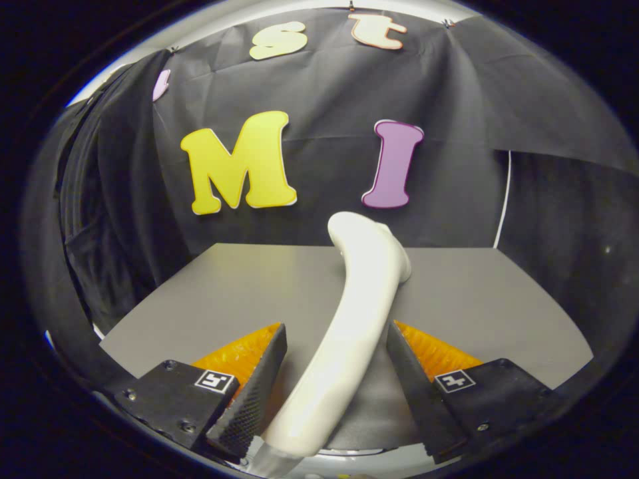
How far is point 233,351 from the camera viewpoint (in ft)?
0.328

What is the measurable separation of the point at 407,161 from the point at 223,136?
55.0 cm

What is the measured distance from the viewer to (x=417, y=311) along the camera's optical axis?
7.36 inches

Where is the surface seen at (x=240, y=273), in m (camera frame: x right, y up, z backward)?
(-0.107, -0.051, -0.278)

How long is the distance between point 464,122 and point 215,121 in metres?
0.745

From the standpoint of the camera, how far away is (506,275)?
0.705 feet

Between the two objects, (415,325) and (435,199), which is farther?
(435,199)

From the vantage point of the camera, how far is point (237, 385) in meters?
0.067

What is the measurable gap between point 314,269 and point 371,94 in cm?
57.6

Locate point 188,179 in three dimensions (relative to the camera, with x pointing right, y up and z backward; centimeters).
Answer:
(-42.5, 22.0, -58.4)

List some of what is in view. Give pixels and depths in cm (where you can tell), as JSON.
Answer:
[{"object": "white garment steamer", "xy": [352, 313]}, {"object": "black cloth wall", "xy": [321, 100], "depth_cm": 49.3}, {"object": "thin white cord", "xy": [506, 199]}, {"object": "grey table", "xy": [228, 287], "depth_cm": 24.8}]

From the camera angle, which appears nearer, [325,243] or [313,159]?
[313,159]

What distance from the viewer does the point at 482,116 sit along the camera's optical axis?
405 mm

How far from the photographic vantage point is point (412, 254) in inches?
12.08

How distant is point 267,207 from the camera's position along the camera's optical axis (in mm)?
624

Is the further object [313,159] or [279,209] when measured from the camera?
[279,209]

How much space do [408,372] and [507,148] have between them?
64.4cm

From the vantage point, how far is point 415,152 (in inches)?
21.93
